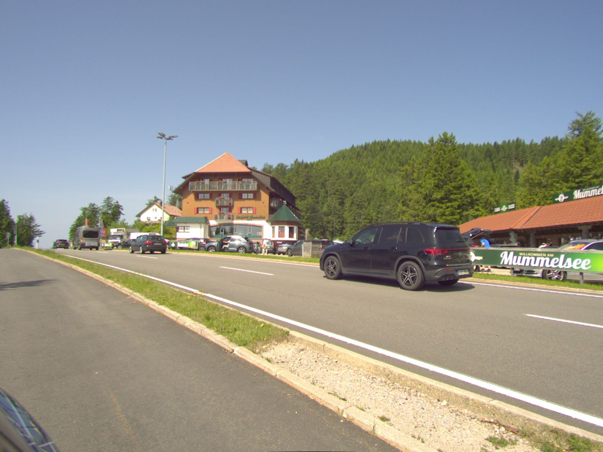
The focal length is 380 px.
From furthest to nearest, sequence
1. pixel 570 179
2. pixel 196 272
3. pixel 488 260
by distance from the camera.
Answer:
1. pixel 570 179
2. pixel 196 272
3. pixel 488 260

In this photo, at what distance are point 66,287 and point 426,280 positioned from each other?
936 centimetres

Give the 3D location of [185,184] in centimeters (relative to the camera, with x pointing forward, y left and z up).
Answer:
(7679, 2344, 814)

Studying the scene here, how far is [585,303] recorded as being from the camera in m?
7.22

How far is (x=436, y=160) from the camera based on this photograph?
64.7 meters

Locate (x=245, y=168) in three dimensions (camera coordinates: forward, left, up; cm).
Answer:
(7748, 1139, 1154)

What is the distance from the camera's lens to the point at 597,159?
185 feet

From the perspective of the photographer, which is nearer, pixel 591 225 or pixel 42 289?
pixel 42 289

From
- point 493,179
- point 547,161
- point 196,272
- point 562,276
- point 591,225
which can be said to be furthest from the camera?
point 493,179

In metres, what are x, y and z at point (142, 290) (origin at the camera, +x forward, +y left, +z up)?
(8.68, 3.62, -1.43)

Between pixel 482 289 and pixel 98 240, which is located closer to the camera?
pixel 482 289

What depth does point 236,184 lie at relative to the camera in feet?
246

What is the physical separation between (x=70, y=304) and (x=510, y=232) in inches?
1585

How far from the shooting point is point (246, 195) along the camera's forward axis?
76933 millimetres

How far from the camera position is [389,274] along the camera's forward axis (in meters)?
9.51

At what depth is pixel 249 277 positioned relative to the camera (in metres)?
12.2

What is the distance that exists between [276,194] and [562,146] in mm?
50488

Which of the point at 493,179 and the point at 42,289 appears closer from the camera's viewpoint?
the point at 42,289

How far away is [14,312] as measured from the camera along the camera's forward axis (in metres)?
7.19

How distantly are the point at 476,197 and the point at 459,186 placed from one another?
5034 millimetres

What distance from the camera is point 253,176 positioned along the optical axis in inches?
2941

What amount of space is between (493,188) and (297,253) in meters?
63.4

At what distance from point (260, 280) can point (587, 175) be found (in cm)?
6683
